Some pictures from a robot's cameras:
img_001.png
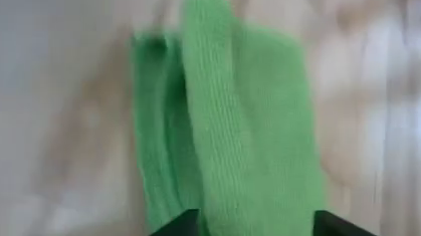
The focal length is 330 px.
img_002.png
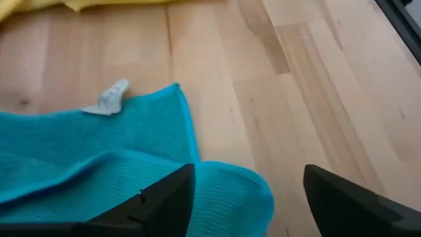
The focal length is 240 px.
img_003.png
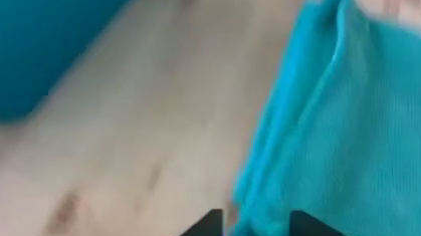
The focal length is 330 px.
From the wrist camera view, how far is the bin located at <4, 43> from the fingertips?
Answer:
Approx. 0.110 m
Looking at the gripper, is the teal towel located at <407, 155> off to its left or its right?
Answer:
Right
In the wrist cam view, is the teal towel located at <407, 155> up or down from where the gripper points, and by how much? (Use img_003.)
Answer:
Up 0.011 m
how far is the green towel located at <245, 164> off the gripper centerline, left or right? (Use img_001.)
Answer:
Left 0.003 m
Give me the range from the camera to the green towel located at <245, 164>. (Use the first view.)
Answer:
Approx. 0.123 m
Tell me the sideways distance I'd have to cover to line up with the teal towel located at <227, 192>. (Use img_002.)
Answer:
Left 0.011 m
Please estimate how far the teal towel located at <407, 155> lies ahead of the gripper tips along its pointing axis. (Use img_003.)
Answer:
Approx. 0.041 m
